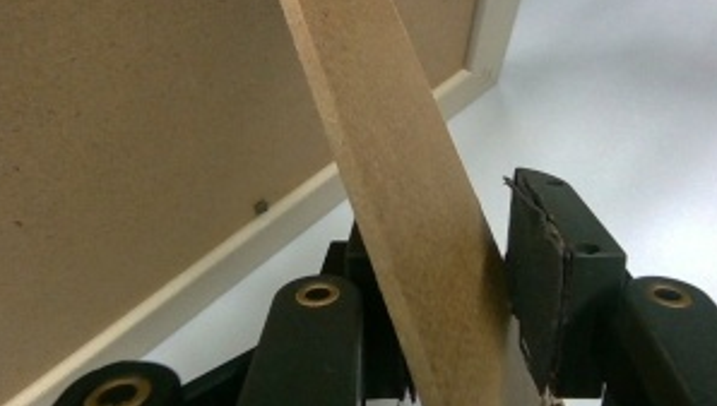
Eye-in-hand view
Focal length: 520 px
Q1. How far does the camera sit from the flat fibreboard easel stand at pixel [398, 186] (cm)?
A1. About 7.6cm.

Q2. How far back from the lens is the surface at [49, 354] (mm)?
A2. About 168mm.

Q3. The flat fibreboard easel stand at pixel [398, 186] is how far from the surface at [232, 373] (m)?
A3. About 0.033m.

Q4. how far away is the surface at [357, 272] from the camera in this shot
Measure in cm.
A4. About 8.0cm.

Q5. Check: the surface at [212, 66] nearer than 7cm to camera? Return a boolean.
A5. False

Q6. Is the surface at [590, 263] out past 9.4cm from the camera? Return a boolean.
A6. False

